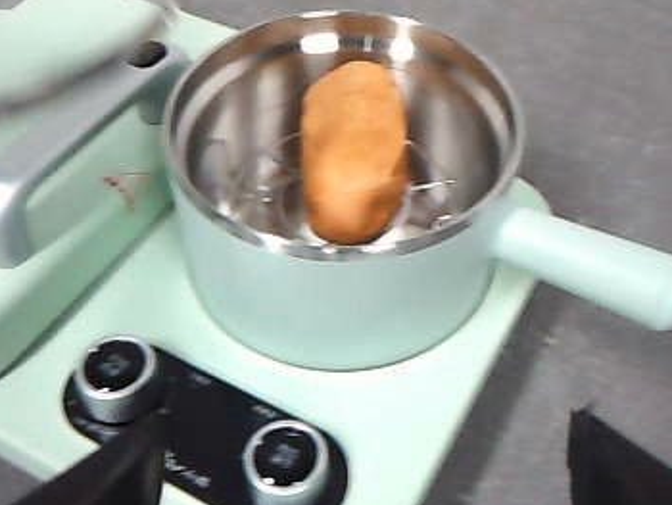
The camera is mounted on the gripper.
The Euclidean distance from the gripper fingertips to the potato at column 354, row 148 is 25.6 cm.
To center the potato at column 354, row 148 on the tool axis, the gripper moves 0.5 cm left and 2.7 cm down.
